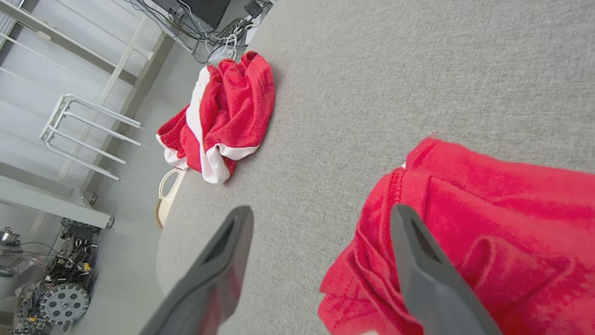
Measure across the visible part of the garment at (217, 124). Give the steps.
Actual span ≈ 15.0 cm
Opposite edges: (187, 168), (264, 59)
Apparent span = √((264 − 187)² + (168 − 59)²) = 133 px
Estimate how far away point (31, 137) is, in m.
2.41
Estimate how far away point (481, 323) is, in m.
0.07
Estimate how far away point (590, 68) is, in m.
0.15
